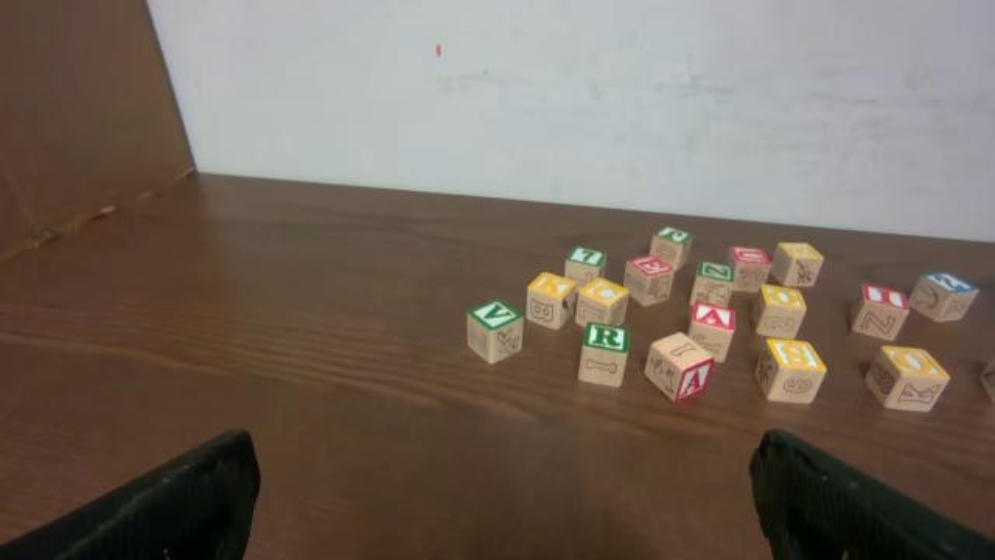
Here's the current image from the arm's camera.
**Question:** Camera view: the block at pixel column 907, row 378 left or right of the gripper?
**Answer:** right

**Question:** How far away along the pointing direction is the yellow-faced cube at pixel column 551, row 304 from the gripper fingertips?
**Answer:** 27.2 cm

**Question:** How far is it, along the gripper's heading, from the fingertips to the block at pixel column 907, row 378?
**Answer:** 18.9 cm

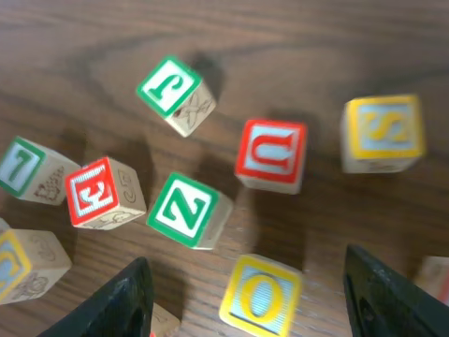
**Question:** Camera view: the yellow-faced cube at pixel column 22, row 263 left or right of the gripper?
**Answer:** left

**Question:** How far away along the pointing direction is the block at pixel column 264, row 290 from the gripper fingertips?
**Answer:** 2.5 cm

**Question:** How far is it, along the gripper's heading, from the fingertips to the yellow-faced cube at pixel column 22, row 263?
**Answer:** 5.0 cm

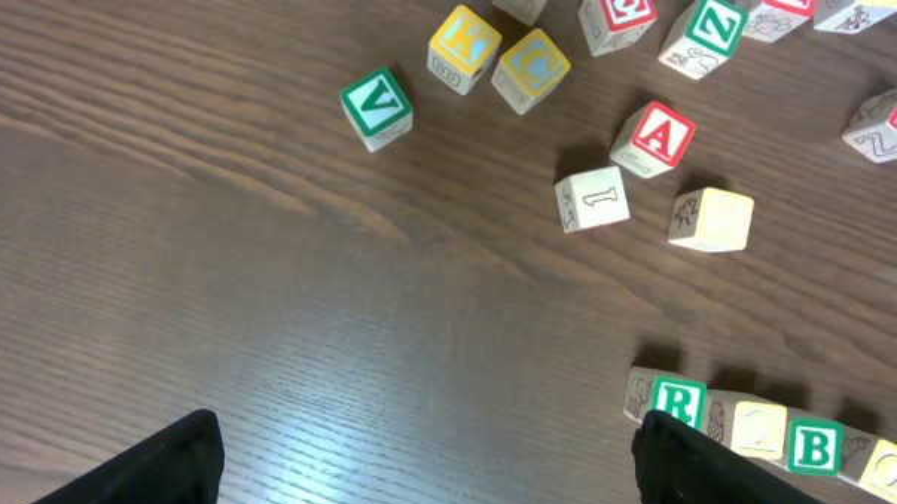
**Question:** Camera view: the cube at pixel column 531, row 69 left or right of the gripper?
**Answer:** right

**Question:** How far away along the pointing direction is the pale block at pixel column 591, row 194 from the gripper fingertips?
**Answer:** 18.5 cm

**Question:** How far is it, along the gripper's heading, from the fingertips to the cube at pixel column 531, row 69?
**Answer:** 21.6 cm

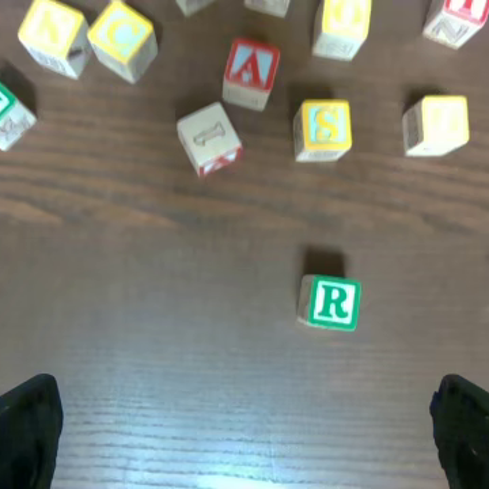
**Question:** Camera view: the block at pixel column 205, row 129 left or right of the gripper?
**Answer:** left

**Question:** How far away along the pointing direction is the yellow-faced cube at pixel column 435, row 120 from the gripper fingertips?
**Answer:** 21.1 cm

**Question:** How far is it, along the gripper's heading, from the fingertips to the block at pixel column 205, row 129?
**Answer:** 19.5 cm

